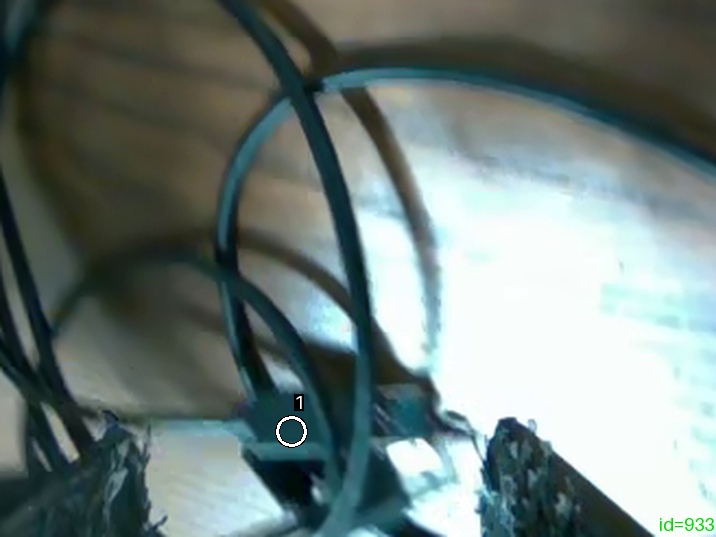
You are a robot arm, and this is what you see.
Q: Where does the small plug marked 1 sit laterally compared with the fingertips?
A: left by 0.3 centimetres
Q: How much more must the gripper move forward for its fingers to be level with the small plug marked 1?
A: 6.4 centimetres
